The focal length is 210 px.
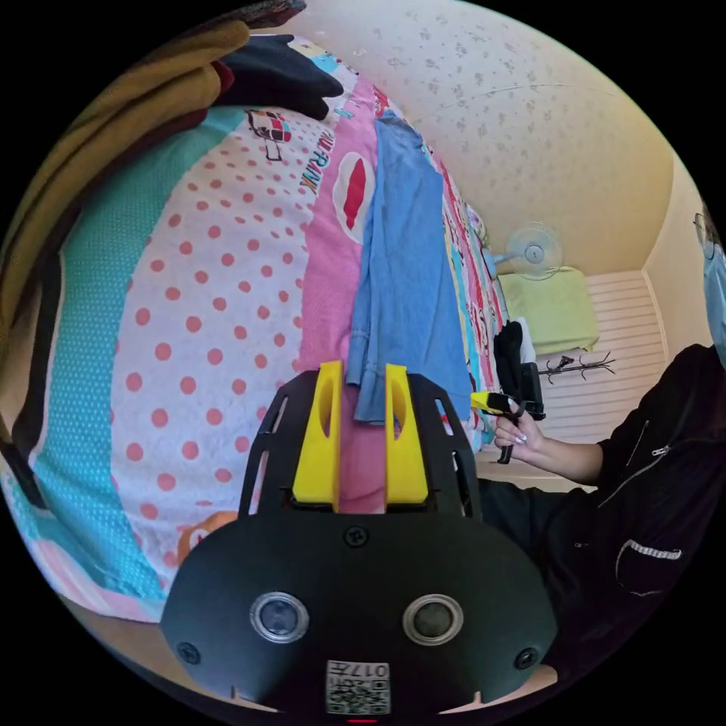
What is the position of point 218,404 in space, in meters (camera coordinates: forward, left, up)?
(0.102, 0.081, -0.018)

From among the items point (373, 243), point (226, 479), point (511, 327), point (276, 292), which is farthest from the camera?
point (511, 327)

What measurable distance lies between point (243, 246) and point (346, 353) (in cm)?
11.8

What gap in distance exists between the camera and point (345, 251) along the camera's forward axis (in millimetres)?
197

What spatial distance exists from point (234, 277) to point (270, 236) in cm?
4.7

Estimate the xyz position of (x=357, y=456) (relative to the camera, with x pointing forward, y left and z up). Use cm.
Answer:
(18.3, 0.7, -7.6)

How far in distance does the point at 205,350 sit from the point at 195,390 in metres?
0.023

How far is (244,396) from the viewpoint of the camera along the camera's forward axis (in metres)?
0.114

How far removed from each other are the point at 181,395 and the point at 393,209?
35.3 centimetres

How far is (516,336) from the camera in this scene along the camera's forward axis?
942 millimetres

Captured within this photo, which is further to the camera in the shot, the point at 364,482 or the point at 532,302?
the point at 532,302

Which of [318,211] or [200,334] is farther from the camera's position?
[318,211]

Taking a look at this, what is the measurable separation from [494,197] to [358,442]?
1923 mm

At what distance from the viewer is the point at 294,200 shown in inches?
5.87

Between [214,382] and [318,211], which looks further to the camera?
[318,211]

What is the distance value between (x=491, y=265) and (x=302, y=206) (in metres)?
1.691

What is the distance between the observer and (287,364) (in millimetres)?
141

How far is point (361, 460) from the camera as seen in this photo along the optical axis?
18.6cm

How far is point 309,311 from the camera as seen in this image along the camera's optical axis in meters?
0.159

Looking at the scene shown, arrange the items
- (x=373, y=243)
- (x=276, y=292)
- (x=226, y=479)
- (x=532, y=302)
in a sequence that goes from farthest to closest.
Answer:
1. (x=532, y=302)
2. (x=373, y=243)
3. (x=276, y=292)
4. (x=226, y=479)

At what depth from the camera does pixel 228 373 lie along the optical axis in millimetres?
108

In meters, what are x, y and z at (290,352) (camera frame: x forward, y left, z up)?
(0.143, 0.052, 0.013)

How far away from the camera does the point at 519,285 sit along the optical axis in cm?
192.6
